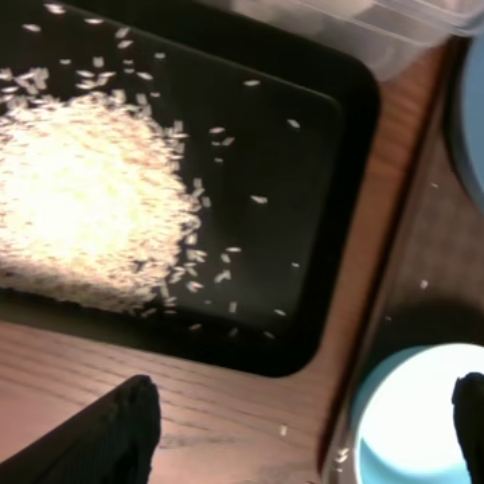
**Determine the lateral and vertical displacement of the end effector required to align it with the small bowl @ (405, 449) in the end effector's frame. Round it. Reply in plain English.**
The offset is 7 cm to the right and 18 cm down.

**Along the approach direction, how far is the small bowl @ (405, 449) past the fingertips? Round it. Reply in plain English.**
13 cm from the fingertips.

